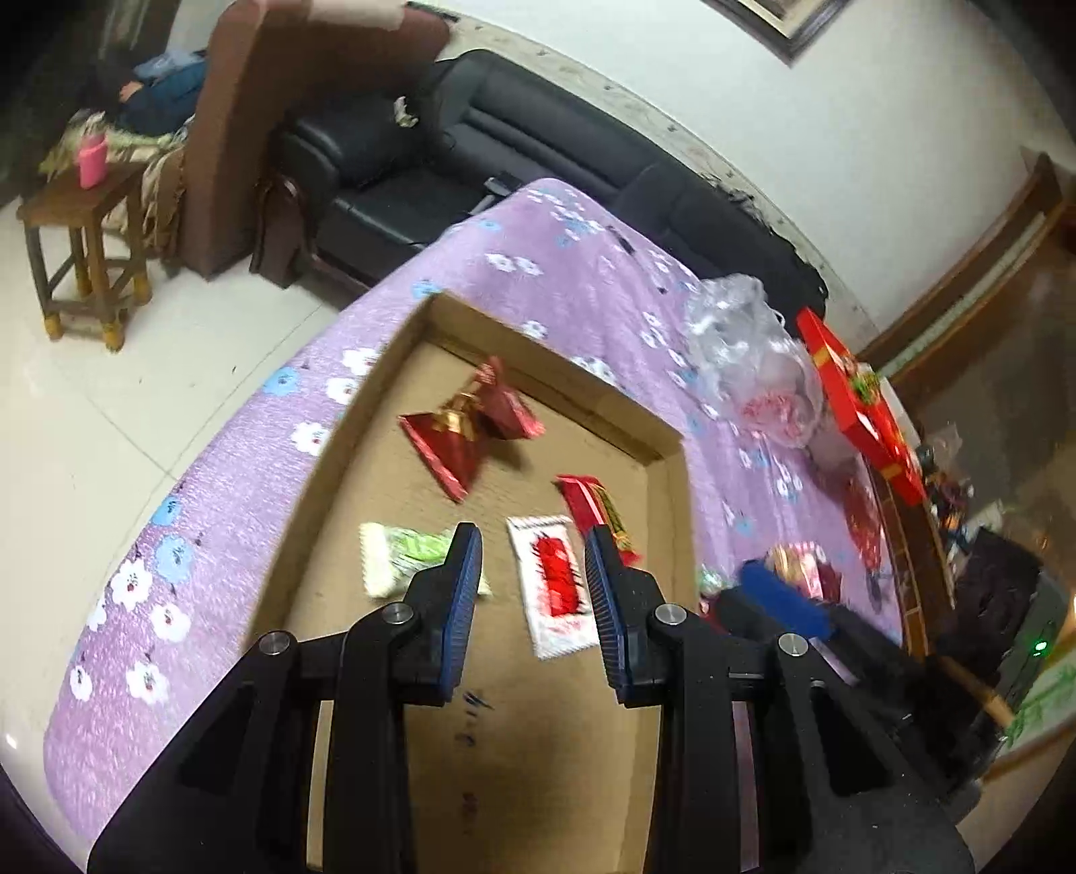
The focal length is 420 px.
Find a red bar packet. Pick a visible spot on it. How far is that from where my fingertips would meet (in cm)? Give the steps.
Where the fingertips would meet: pixel (532, 548), depth ≈ 13.1 cm
Red bar packet: pixel (592, 505), depth ≈ 23.6 cm
Forward = object depth - fingertip depth = 23.6 - 13.1 = 10.5 cm
Right of the fingertips ≈ 3.5 cm
Down from the fingertips ≈ 0.3 cm
Distance = √(forward² + right² + down²) = √(10.5² + 3.5² + 0.3²) = 11.1 cm
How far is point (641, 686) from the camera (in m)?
0.065
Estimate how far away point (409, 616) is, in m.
0.075
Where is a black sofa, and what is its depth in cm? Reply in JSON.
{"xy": [417, 162], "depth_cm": 113.0}
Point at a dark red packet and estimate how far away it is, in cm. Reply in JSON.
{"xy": [465, 431], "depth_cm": 20.2}
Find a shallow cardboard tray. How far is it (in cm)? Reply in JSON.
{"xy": [666, 485], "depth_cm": 28.6}
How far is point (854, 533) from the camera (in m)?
0.491
